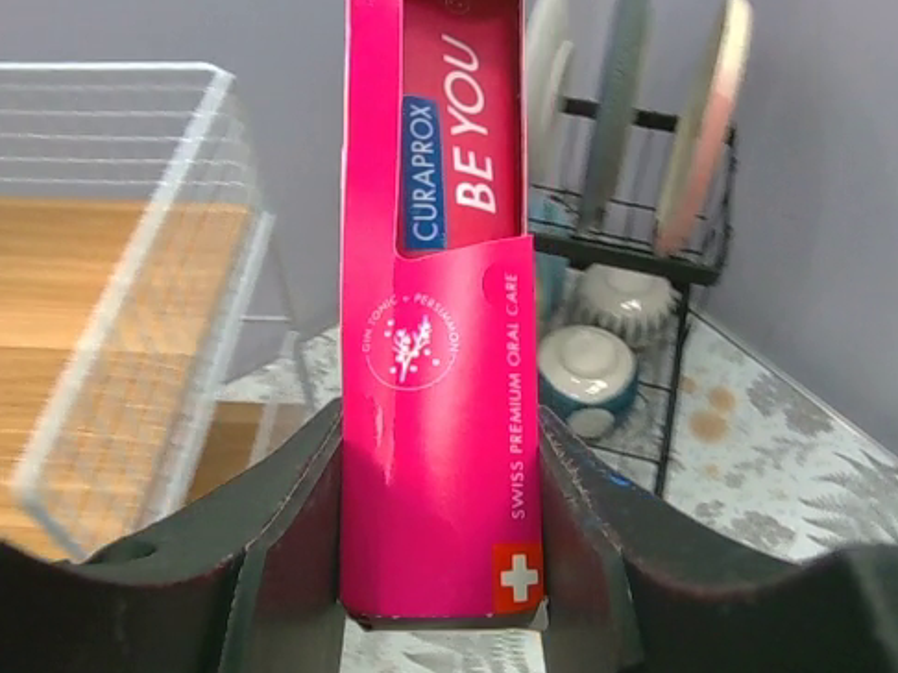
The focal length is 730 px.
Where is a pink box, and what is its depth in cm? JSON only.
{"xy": [438, 544], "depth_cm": 11.3}
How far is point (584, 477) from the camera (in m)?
0.099
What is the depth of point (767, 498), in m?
0.694
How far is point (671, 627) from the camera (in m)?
0.050
